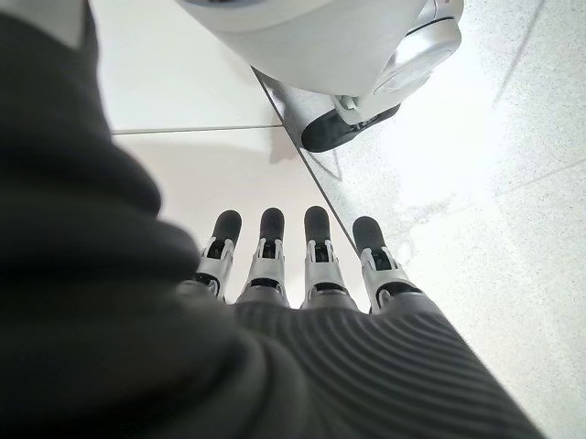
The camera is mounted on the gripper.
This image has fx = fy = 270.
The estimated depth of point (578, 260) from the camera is 0.445 metres.
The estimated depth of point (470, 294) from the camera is 0.518 metres.
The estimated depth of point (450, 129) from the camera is 0.462 metres.
